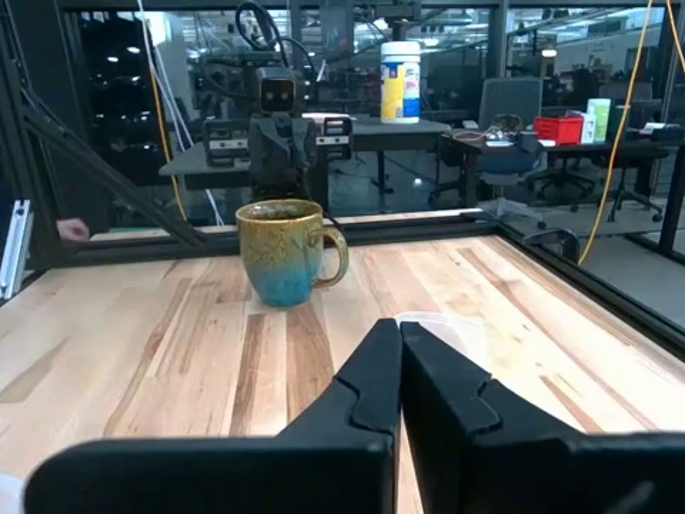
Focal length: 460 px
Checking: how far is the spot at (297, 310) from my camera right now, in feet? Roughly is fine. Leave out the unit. 2
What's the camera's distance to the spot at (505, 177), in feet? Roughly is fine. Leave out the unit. 9
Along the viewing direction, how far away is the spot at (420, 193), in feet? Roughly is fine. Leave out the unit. 12
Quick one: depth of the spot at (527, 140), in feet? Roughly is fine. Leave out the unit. 8
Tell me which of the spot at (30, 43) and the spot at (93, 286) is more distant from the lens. spot at (30, 43)
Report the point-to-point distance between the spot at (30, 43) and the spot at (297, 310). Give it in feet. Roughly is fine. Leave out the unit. 11
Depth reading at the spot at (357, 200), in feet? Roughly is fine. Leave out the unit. 12
